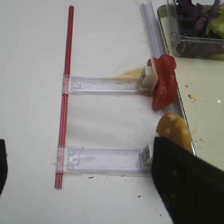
required lateral move for the tray stand red tomato slices at x=164, y=82 - Right
remaining fingertip advance to the tray stand red tomato slices at x=164, y=82 - 9.4in
